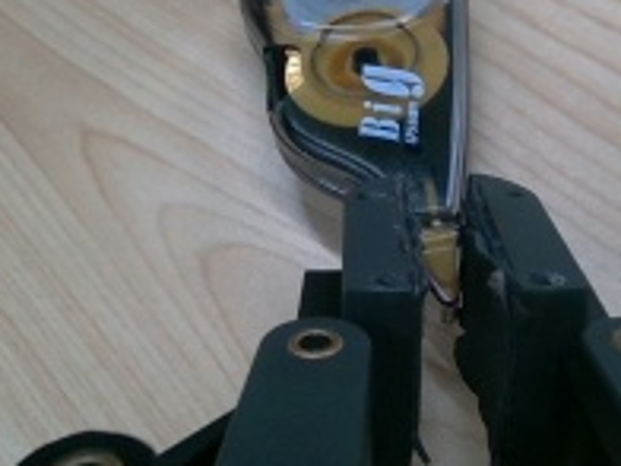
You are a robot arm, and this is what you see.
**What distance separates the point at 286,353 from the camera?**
Depth: 6.9 centimeters.

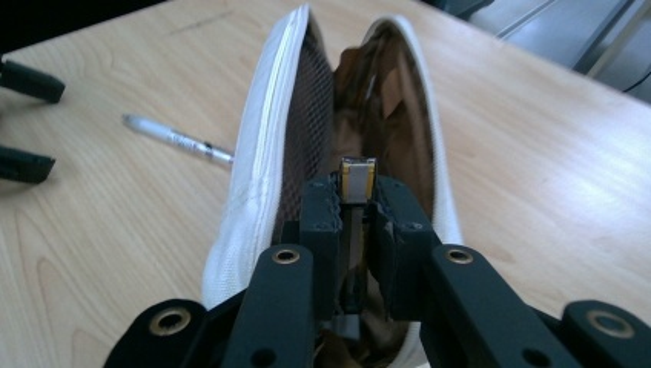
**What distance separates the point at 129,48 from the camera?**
Depth: 35.3 centimeters.

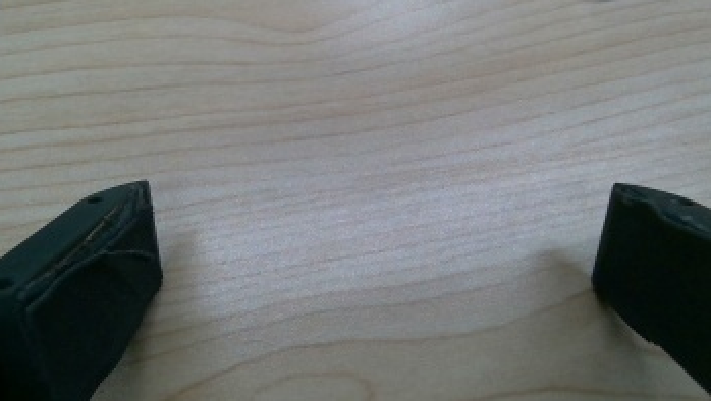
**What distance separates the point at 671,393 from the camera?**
Depth: 9.1 centimeters.

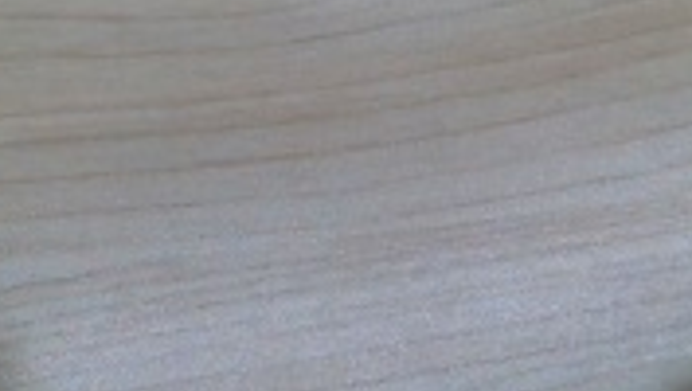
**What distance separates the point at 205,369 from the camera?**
Depth: 9.7 centimeters.

